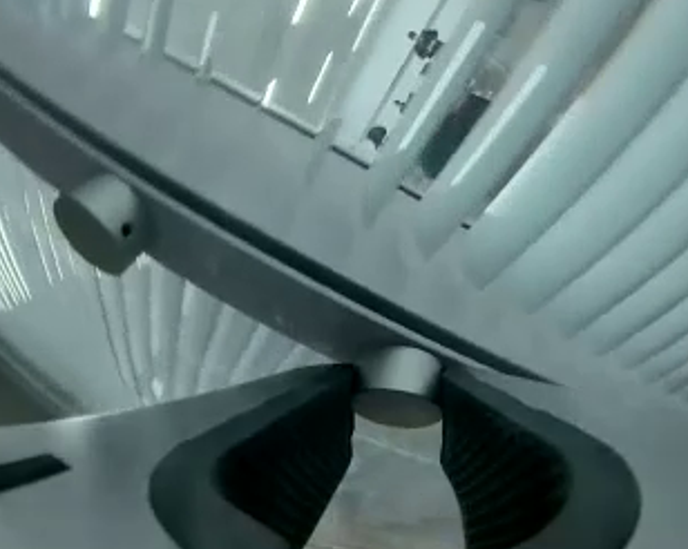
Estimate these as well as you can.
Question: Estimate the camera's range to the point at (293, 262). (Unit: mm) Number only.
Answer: 94

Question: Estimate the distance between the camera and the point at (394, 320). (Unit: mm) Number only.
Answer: 111

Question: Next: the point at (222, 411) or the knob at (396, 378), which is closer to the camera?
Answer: point at (222, 411)

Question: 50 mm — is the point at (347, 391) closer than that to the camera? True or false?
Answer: False.

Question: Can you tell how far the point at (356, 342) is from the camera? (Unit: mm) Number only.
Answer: 117

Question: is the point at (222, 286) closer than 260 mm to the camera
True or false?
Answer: True.

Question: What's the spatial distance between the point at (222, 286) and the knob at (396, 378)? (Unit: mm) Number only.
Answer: 67

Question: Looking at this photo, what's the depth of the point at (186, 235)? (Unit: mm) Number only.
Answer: 98

